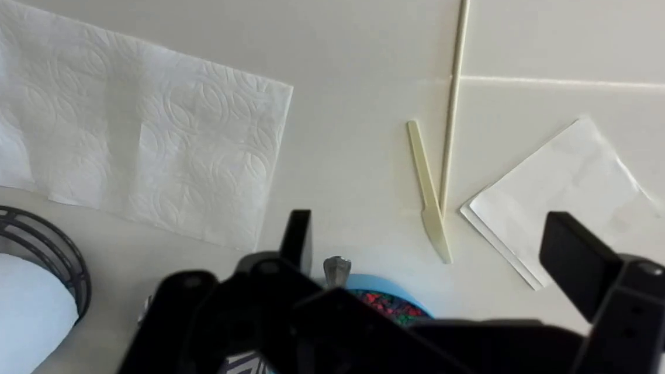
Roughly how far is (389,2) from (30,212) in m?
0.413

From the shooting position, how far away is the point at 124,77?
1.272ft

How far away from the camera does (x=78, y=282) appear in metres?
0.467

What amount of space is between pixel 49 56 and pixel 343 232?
30.9cm

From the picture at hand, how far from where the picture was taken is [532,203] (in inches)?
15.24

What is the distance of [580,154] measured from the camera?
36.7 centimetres

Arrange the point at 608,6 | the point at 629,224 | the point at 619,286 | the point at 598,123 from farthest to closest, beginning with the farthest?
the point at 629,224
the point at 598,123
the point at 608,6
the point at 619,286

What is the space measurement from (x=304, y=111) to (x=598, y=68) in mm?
244

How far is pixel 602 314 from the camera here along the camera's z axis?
8.8 cm

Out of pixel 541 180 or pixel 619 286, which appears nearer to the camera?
pixel 619 286

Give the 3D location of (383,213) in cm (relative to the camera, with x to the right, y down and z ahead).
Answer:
(4.8, 2.5, 40.7)

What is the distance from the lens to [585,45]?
33.5 centimetres

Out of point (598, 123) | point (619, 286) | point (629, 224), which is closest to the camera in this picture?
point (619, 286)

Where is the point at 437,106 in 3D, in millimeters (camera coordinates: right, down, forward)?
(90, -69, 364)

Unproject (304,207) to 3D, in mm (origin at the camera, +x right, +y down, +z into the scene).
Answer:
(-27, 19, 414)

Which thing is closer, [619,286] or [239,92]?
[619,286]

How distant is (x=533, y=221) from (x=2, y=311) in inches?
18.78

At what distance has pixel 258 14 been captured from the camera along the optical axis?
0.354 m

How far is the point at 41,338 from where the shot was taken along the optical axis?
403 millimetres

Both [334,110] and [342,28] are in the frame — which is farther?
[334,110]

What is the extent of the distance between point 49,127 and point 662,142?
0.552m

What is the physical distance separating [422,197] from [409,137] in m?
0.059

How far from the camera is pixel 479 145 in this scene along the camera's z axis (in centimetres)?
37.2
